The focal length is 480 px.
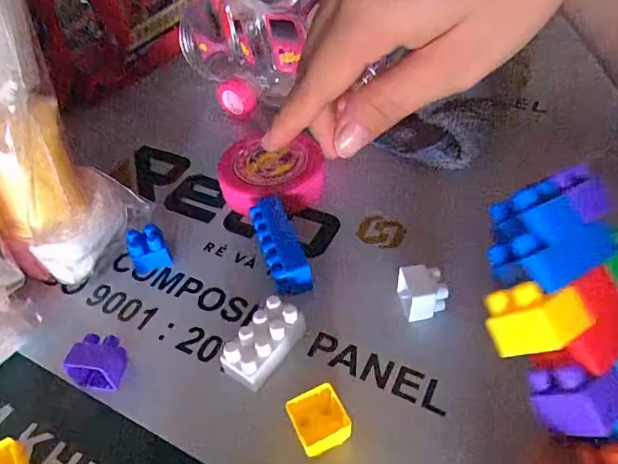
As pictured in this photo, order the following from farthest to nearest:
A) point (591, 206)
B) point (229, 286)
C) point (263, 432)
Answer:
point (229, 286), point (263, 432), point (591, 206)

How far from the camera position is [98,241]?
0.851ft

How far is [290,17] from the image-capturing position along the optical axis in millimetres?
295

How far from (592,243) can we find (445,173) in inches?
6.35

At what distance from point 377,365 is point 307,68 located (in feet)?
0.435

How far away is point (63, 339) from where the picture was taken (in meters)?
0.240

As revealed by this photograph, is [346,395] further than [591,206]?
Yes

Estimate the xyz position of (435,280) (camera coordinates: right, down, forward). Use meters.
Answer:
(0.060, 0.023, 0.228)

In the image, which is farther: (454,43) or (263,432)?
(263,432)

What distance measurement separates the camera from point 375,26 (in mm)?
157

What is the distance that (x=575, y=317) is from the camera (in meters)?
0.136

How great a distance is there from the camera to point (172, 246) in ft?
0.925

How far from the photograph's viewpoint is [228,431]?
0.205 m

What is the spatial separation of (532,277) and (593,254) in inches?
1.07

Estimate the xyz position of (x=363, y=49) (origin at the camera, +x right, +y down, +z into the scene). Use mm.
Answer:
(19, -62, 164)

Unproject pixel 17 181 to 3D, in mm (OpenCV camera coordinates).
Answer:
(-130, -22, 213)

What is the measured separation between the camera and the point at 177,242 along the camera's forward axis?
0.284 meters

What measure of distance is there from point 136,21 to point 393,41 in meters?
0.348

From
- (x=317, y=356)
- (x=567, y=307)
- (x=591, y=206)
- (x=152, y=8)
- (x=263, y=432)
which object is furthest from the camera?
(x=152, y=8)

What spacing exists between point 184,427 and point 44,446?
0.196ft

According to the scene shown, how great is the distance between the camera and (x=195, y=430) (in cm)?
20.5

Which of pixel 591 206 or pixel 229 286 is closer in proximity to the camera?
pixel 591 206

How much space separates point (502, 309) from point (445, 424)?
8.1cm
